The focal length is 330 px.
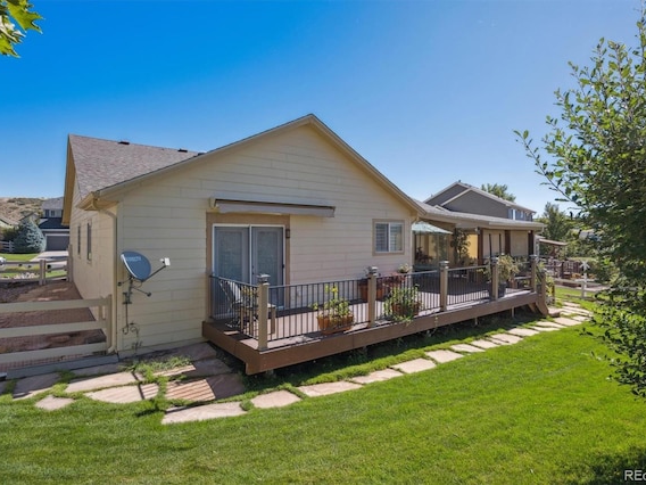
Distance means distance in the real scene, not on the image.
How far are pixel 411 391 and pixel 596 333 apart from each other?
714cm

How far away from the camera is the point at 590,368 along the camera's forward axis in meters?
6.03

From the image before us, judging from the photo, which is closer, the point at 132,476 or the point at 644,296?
the point at 644,296

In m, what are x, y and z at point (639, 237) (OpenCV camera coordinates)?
(2.47, -0.04, 2.48)

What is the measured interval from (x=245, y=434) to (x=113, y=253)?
4641mm

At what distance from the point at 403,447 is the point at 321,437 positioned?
0.93m

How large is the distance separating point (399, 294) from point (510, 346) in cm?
286

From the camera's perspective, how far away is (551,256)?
28752 millimetres

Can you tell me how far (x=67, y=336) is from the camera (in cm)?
781

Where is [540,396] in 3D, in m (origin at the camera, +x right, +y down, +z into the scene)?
(3.26, 2.30, 4.81)

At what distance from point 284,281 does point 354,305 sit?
1939 mm

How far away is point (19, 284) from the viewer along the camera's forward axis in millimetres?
15991

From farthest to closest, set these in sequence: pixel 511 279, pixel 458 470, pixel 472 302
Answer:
pixel 511 279 → pixel 472 302 → pixel 458 470

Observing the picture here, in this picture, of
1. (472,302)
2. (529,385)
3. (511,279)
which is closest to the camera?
(529,385)

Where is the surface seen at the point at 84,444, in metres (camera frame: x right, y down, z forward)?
(-2.66, 2.26, 3.78)

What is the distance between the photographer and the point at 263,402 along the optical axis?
4.91m

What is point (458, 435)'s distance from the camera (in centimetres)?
377

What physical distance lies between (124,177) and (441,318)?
8394 mm

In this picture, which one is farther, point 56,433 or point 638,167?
point 56,433

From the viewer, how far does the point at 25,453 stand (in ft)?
11.8

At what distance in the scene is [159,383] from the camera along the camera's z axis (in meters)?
5.43

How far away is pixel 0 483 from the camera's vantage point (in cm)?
313

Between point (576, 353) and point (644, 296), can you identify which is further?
point (576, 353)
